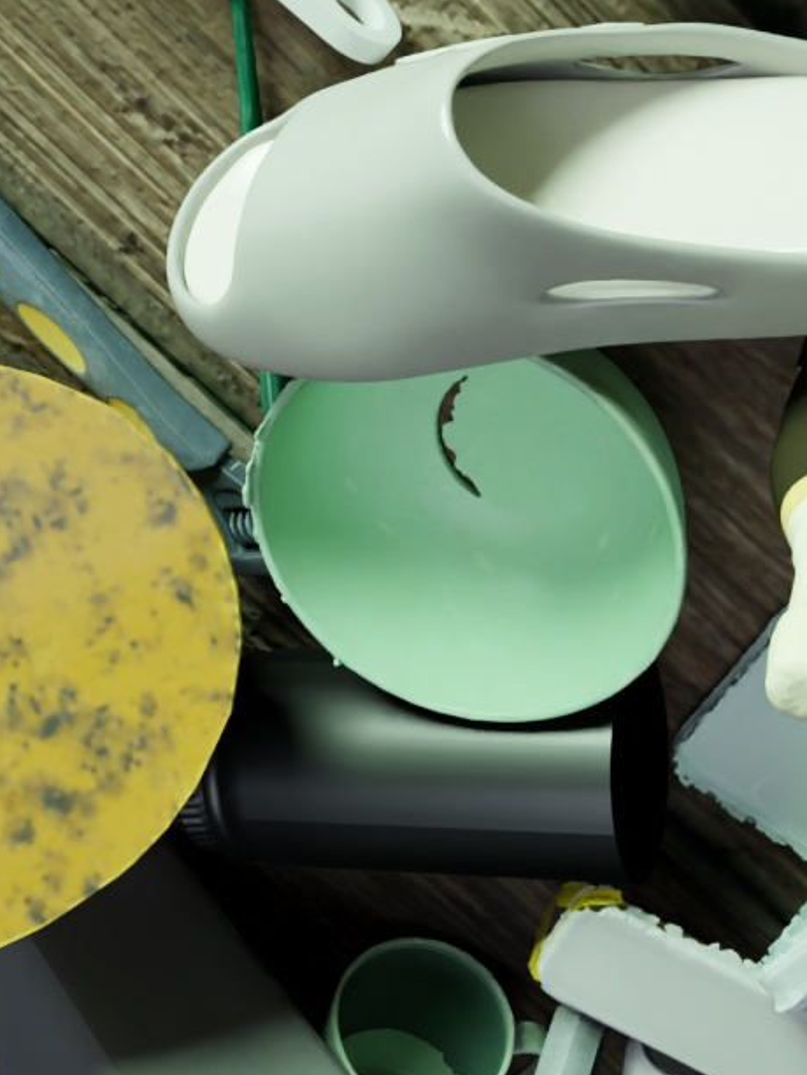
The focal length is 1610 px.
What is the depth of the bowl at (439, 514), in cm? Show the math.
Edges: (255, 536), (685, 536)
Physical size parallel to the image plane ≈ 14.8 cm
Size in the image = 685 - 255 = 430 px
Depth = focal length · physical size / size in the image = 1610 · 14.8 / 430 = 55.4 cm
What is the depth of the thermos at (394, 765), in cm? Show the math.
Edges: (216, 749), (670, 777)
Physical size parallel to the image plane ≈ 17.7 cm
Size in the image = √((670 - 216)² + (777 - 749)²) = 455 px
Depth = focal length · physical size / size in the image = 1610 · 17.7 / 455 = 62.6 cm
